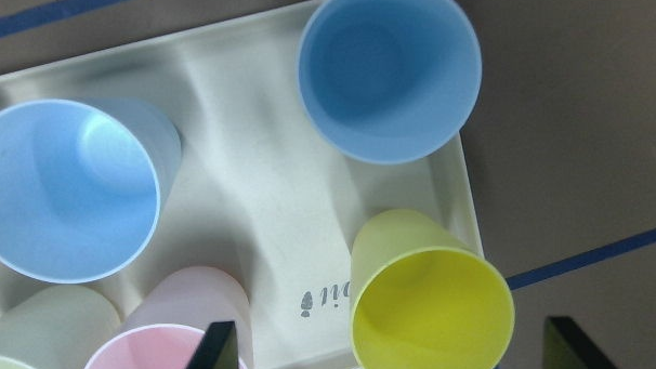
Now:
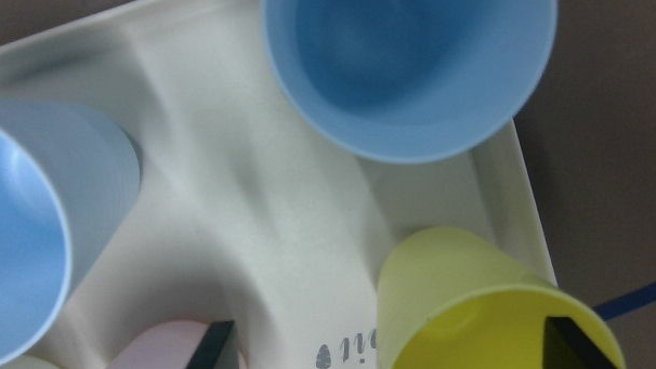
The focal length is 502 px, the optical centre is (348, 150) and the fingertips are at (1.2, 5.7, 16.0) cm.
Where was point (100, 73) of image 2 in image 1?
[156, 77]
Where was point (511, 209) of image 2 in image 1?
[454, 199]
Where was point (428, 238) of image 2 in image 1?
[391, 216]
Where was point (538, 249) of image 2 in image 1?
[472, 230]
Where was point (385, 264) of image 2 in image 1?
[359, 234]
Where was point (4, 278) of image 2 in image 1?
[87, 226]
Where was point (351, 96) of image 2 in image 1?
[344, 110]
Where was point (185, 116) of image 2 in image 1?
[218, 114]
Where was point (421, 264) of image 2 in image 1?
[386, 234]
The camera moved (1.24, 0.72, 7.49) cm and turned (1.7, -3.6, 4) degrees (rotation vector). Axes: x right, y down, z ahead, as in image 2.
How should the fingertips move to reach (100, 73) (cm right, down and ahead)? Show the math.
Same point in image 1: (156, 77)
Lens distortion: small
Without the rotation = (156, 77) rotated by (-1.7, 3.6, -4) degrees = (188, 106)
Shift in x = 188 − 100 = 88 px
Pixels from centre = 188 − 348 = -160 px
Depth = (focal length × move right − pixels from centre × move ahead) / shift = (502 × 1.24 − (-160) × 7.49) / 88 = (622.48 − (-1198.4)) / 88 = 1820.88 / 88 = 20.7 cm
Right of the camera = (x − centre x) × depth / focal length = (100 − 348) × 20.7 / 502 = -10.2 cm
Down from the camera = (y − centre y) × depth / focal length = (73 − 150) × 20.7 / 502 = -3.2 cm
From the fingertips = (right, down, depth) − fingertips = (-10.2, -3.2, 20.7) − (1.2, 5.7, 16.0) = (-11.4, -8.9, 4.7) cm
Between the fingers? no
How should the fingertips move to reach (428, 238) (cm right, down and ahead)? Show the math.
Same point in image 1: (391, 216)
Lens distortion: small, but there's too little parallax to triangulate reliably
Depth ≈ 21.4 cm
Right of the camera = (x − centre x) × depth / focal length = (428 − 348) × 21.4 / 502 = 3.4 cm
Down from the camera = (y − centre y) × depth / focal length = (238 − 150) × 21.4 / 502 = 3.8 cm
From the fingertips = (right, down, depth) − fingertips = (3.4, 3.8, 21.4) − (1.2, 5.7, 16.0) = (2.2, -1.9, 5.4) cm
Between the fingers? no
